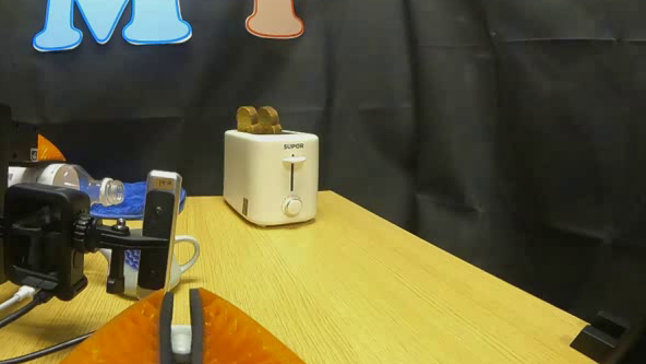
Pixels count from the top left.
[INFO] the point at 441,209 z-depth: 76.6 cm
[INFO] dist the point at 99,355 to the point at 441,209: 76.5 cm
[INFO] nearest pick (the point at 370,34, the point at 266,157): the point at 266,157
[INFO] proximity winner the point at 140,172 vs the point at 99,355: the point at 99,355
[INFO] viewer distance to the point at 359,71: 82.6 cm
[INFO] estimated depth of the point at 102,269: 34.9 cm
